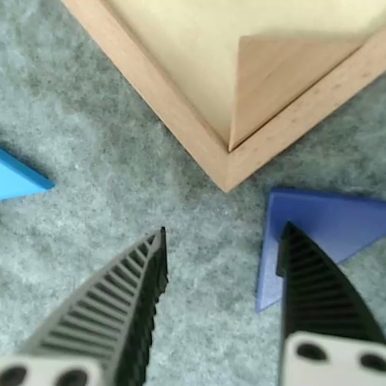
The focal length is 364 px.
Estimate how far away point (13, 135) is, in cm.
13.1
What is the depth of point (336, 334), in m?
0.080
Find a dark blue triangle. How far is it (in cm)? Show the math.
Pixel: (340, 221)
Opposite edges: (297, 188), (340, 261)
Apparent size = sqrt((340 - 297)^2 + (261 - 188)^2) = 85 px
Physical size: about 3.0 cm
Depth = focal length * physical size / apparent size = 364 * 3.0 / 85 = 12.8 cm
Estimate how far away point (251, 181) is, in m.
0.125
